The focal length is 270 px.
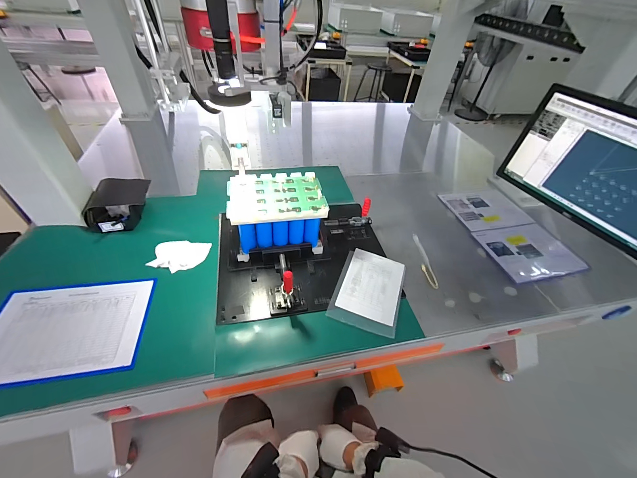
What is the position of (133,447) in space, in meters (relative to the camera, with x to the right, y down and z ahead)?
(-0.690, 0.779, 1.002)

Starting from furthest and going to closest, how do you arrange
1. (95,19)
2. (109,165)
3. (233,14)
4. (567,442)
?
(567,442) → (109,165) → (95,19) → (233,14)

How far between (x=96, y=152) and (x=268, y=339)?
114.8 cm

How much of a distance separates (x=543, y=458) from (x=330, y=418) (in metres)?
1.241

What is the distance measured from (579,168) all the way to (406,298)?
55.4cm

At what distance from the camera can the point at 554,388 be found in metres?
1.291

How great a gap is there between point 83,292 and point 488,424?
1.951 metres

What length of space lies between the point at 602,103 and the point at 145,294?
1.169 meters

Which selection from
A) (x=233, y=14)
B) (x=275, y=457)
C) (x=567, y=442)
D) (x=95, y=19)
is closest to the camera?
(x=233, y=14)

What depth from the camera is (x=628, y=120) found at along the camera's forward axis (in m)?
0.598

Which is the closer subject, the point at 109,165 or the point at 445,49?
the point at 109,165

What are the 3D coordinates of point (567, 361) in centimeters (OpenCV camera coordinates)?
(114.8, 56.3, 124.0)

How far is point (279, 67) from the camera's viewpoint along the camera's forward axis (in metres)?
0.506

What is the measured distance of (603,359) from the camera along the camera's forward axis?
115.8cm

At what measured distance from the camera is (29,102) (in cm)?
58.9

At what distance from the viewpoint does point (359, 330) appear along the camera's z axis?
0.630 meters

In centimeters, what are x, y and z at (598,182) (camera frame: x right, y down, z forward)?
(69.4, -14.0, 66.5)

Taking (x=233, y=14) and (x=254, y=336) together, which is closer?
(x=233, y=14)

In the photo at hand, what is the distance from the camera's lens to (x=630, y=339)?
3.487 ft

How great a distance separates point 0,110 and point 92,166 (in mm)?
680

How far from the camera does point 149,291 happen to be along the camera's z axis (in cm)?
65.5

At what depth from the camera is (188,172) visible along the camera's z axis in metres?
1.780

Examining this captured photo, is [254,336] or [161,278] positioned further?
[161,278]
